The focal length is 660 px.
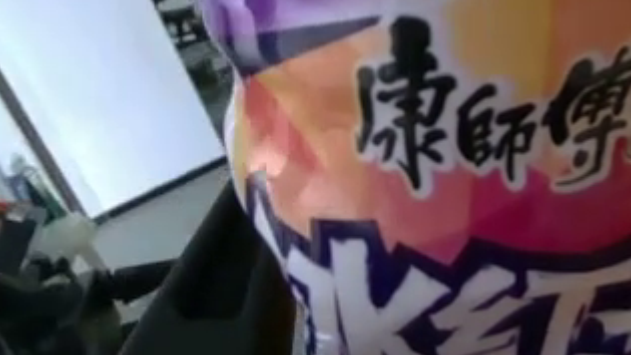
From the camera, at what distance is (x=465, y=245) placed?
0.07m

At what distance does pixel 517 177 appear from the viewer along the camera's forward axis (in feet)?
0.20

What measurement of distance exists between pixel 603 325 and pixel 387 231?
0.093ft

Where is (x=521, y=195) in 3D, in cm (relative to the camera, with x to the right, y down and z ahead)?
(2.1, 0.2, 6.3)

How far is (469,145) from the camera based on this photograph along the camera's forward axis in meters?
0.06

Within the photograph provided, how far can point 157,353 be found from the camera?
8.2 cm

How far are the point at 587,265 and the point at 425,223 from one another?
0.02m

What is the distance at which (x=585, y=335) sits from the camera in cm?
7.2

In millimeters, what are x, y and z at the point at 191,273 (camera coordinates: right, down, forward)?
(-16, 13, 92)

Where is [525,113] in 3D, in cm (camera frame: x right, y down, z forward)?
(2.0, -0.6, 5.8)

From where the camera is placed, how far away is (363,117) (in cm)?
6.2

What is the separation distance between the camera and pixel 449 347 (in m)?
0.07

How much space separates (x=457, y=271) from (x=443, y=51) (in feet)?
0.08

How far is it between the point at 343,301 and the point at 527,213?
2.3cm

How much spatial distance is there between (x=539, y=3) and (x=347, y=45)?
1.7 cm

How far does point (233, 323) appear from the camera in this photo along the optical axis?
85 mm

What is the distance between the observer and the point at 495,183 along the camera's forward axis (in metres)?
0.06
